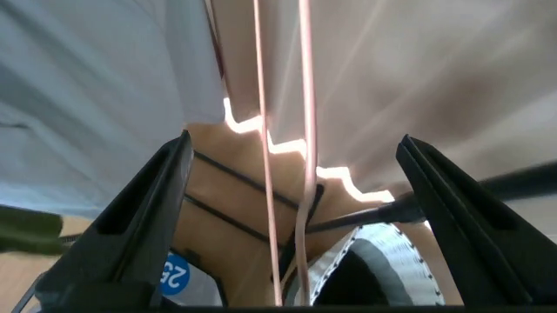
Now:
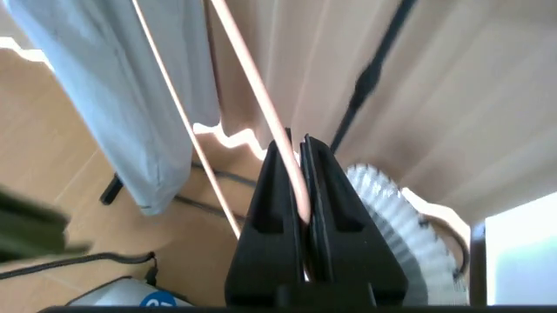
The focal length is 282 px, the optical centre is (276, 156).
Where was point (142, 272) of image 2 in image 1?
hidden
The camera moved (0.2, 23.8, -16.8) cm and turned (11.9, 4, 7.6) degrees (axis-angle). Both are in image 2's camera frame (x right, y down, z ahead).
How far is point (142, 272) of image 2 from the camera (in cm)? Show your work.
Same point in image 1: hidden, so can't triangulate
Estimated depth: about 102.0 cm
